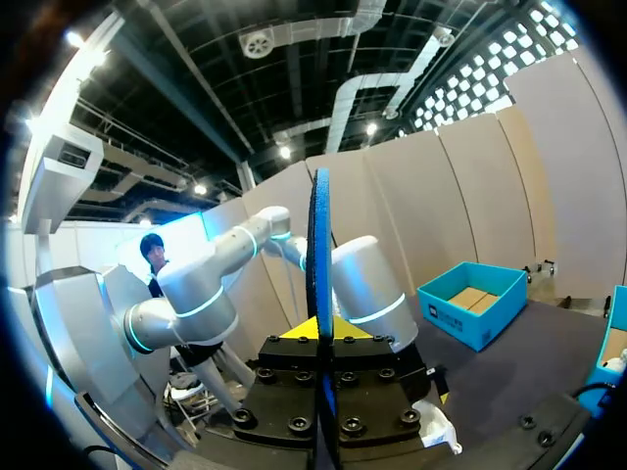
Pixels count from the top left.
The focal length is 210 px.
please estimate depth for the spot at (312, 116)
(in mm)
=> 5116 mm.
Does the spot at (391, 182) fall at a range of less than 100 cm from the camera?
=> Nope.
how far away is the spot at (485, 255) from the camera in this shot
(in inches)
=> 67.8 in.
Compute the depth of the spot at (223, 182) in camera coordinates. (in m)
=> 6.184 m.
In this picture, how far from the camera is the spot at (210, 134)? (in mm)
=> 4025 mm.
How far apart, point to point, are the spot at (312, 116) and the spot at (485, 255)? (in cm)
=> 546.2 cm.
